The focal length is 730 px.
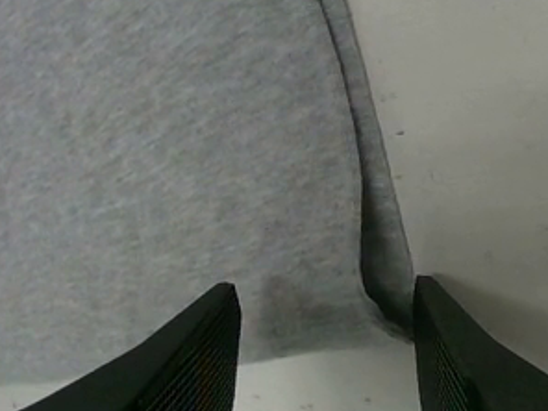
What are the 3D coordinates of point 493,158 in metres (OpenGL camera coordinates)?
(0.041, 0.009, -0.131)

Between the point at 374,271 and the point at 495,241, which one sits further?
the point at 374,271

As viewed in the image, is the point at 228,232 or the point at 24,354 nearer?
the point at 228,232

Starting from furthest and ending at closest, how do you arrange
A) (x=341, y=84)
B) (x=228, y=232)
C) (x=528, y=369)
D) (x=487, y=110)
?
1. (x=228, y=232)
2. (x=341, y=84)
3. (x=487, y=110)
4. (x=528, y=369)

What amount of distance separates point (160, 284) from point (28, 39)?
0.088 m

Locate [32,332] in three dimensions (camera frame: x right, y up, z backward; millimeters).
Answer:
(-84, -45, -266)

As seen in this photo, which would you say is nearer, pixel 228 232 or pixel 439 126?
pixel 439 126

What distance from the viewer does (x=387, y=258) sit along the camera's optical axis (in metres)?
0.152

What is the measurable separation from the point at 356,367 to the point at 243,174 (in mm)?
53

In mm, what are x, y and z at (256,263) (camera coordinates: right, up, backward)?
(-4, -14, -180)

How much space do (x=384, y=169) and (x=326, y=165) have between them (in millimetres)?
15

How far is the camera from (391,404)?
6.28 inches

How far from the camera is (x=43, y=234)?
0.247m

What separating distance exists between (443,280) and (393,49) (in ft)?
0.154

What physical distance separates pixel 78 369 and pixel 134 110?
0.096m

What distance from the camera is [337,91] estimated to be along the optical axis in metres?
0.153

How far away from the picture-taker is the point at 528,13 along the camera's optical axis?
0.398 ft

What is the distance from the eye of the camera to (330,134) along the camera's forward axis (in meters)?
0.156

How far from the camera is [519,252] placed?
5.17 inches

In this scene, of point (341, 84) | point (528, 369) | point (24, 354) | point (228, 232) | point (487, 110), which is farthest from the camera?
point (24, 354)

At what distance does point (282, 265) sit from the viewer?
174mm

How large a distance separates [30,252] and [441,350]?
18.4 cm

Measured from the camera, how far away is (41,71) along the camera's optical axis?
0.754 ft
